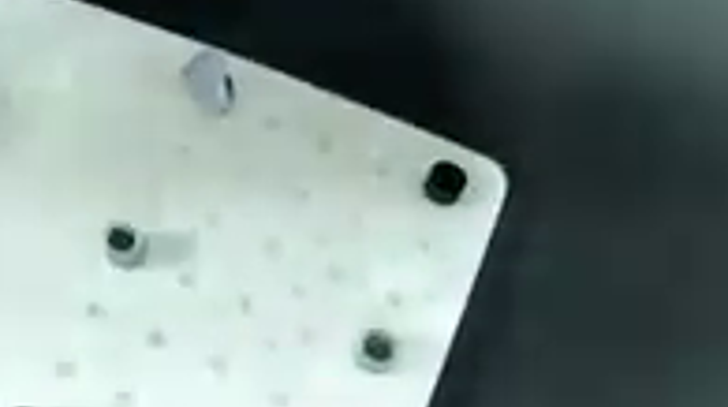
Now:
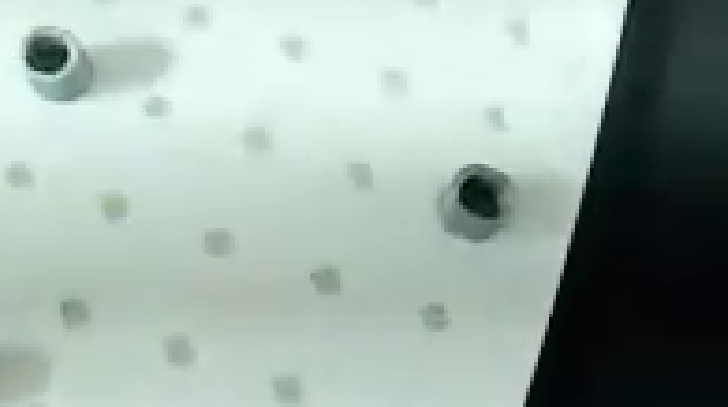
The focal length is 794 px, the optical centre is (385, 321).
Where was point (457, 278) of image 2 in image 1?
[361, 397]
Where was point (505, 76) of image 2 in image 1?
[402, 272]
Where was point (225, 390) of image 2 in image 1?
out of view
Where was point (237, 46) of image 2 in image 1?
[237, 243]
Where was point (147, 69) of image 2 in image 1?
[180, 253]
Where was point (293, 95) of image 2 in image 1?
[269, 276]
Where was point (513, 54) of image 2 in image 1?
[409, 257]
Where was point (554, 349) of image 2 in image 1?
out of view
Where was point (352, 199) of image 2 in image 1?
[300, 344]
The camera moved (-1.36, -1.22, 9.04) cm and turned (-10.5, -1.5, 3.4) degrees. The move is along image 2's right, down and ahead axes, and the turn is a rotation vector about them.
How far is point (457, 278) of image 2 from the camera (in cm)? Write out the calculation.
Match in image 1: (361, 397)
Lens distortion: small
With the camera's turn undone = (361, 397) rotated by (10.5, 1.5, -3.4) degrees = (382, 252)
Disparity in x = 382 - 457 = -75 px
Pixels from centre = 382 - 385 = -3 px
Depth = (focal length × move right - pixels from centre × move ahead) / disparity = (794 × (-1.36) - (-3) × 9.04) / (-75) = (-1079.84 - (-27.12)) / (-75) = -1052.72 / (-75) = 14.0 cm
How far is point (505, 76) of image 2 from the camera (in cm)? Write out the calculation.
Match in image 1: (402, 272)
Lens distortion: too large to triangulate
Depth ≈ 14.8 cm
